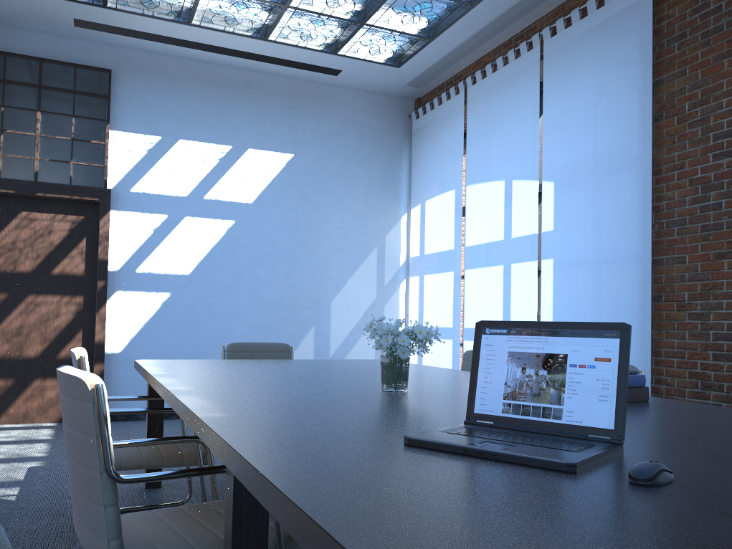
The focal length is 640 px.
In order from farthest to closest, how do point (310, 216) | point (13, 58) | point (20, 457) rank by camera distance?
point (310, 216), point (13, 58), point (20, 457)

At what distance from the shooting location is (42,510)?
349 centimetres

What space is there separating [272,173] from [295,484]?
6.71m

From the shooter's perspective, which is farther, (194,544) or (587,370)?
(194,544)

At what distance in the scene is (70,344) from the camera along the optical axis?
6558 mm

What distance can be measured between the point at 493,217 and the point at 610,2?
214cm

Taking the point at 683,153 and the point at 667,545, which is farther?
the point at 683,153

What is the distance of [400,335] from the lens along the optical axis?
2.44 m

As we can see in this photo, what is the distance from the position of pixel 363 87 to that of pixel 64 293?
13.8 ft

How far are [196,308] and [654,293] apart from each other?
15.3 feet

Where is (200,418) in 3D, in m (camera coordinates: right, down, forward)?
(-0.45, 0.39, 1.69)

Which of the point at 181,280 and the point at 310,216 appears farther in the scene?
the point at 310,216

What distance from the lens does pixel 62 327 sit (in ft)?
21.4

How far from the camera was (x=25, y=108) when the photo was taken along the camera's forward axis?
6441 mm

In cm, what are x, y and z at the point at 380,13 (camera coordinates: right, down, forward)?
(14, -246, 611)

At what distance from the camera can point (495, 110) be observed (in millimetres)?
6493

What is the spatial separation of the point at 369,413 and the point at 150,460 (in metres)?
1.69

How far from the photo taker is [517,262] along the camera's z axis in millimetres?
5994

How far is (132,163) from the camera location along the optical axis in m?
6.87

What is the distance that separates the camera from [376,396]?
2.32 m

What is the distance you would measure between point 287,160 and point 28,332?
11.0 ft

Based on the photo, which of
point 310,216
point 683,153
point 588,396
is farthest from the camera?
point 310,216

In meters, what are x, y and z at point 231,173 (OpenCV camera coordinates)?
(-1.54, -1.15, 7.29)
